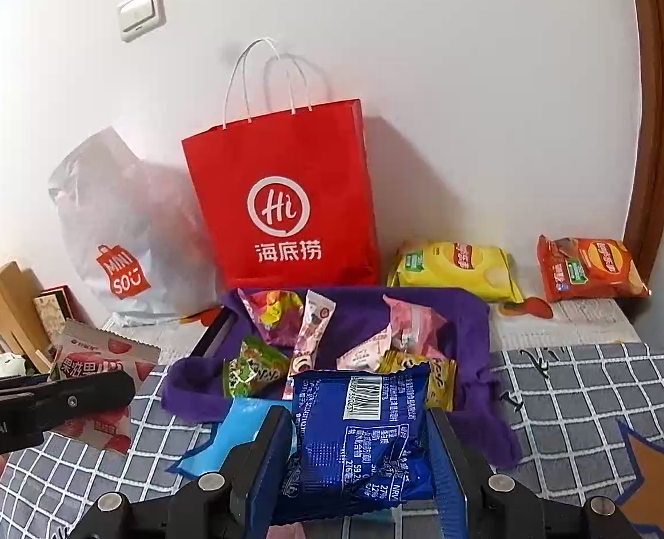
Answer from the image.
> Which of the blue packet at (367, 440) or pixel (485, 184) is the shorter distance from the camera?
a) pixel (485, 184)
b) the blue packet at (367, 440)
b) the blue packet at (367, 440)
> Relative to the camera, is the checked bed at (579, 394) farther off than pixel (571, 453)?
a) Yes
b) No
a) Yes
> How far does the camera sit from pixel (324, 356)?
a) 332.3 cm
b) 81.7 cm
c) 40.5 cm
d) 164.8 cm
c) 40.5 cm
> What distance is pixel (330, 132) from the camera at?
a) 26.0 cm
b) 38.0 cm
b) 38.0 cm
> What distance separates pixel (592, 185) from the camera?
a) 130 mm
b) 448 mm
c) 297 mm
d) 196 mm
b) 448 mm
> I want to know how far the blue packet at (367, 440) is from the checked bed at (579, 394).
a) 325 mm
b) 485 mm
a) 325 mm
